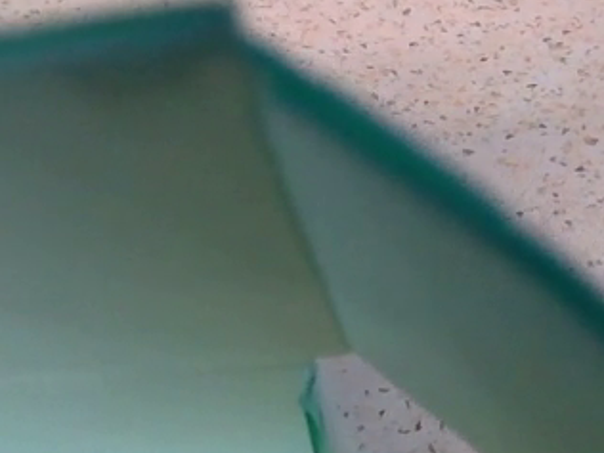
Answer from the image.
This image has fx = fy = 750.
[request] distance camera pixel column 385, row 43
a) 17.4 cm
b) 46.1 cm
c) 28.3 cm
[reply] c
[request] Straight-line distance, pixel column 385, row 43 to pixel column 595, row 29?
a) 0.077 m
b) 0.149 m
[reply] a
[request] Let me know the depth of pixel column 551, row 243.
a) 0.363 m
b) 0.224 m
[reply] b
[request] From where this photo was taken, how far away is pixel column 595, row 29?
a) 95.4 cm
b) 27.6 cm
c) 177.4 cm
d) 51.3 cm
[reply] b
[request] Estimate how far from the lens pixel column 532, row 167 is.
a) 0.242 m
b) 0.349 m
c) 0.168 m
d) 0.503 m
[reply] a
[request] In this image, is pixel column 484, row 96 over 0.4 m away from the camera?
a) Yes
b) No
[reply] b
